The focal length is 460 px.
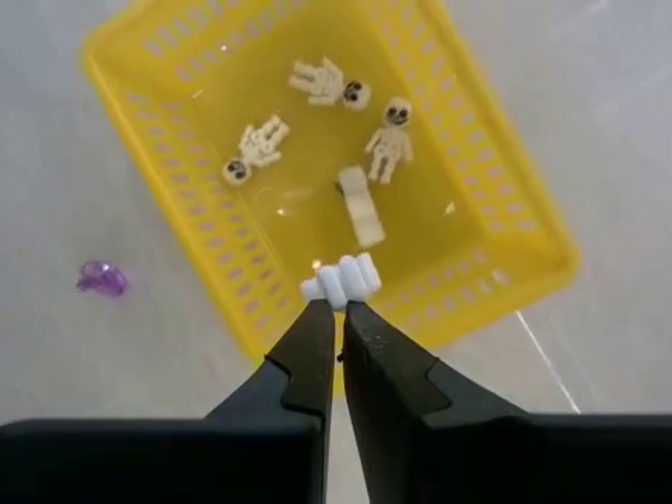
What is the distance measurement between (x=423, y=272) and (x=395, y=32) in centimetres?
9.7

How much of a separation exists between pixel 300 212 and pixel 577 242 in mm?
120

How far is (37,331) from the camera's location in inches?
8.75

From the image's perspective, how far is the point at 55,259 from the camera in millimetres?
218

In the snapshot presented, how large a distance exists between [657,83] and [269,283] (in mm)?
180

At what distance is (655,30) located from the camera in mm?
192

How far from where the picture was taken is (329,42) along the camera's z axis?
0.193 meters

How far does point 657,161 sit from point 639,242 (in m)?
0.034

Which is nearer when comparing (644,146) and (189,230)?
(189,230)

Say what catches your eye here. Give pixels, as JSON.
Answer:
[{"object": "tiny white trinket", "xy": [340, 283]}]

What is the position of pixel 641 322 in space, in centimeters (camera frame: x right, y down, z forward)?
(13.1, 3.0, 20.5)

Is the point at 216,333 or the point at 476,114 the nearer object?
the point at 476,114

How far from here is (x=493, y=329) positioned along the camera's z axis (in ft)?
0.686

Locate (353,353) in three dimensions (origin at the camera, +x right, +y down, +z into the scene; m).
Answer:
(0.003, 0.020, 0.091)

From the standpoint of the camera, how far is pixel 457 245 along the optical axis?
199mm

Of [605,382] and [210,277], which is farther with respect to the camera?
[605,382]

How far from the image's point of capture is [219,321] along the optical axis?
21.6 centimetres

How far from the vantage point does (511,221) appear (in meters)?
0.170
